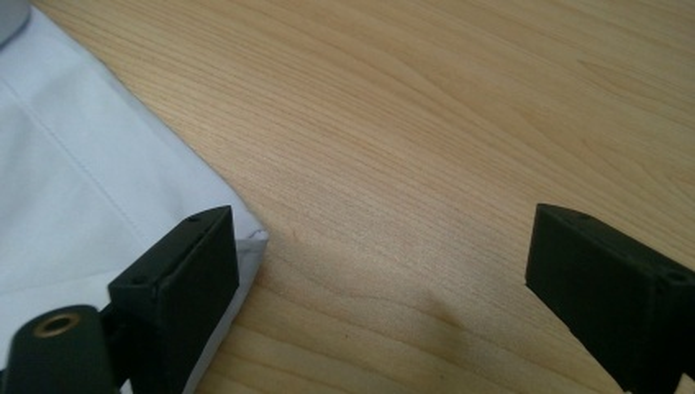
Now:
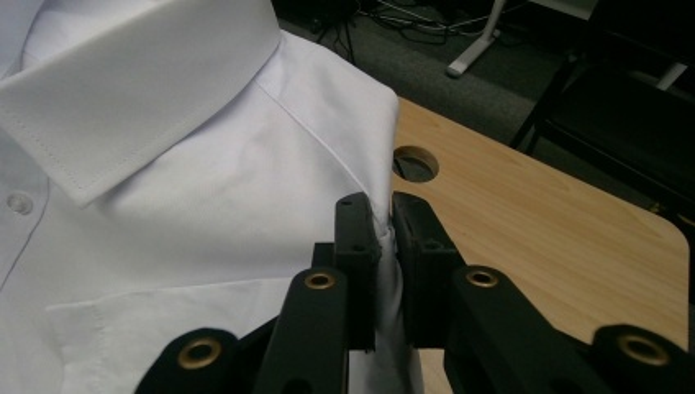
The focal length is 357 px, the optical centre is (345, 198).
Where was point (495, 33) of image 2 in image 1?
out of view
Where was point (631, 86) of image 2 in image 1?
out of view
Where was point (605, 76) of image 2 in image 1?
out of view
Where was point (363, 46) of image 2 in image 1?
out of view
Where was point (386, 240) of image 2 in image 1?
moved
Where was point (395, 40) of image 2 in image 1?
out of view
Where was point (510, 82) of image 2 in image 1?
out of view
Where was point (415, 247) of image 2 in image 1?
on the gripper
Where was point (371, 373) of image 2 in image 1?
out of view
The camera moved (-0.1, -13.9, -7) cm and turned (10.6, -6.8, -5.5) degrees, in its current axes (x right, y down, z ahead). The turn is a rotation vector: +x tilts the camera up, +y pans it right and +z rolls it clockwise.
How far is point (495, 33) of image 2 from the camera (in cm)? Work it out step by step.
In image 1: out of view, so can't triangulate
Estimated depth ≈ 178.2 cm
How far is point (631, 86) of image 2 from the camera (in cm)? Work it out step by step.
In image 1: out of view, so can't triangulate
Estimated depth ≈ 89.3 cm
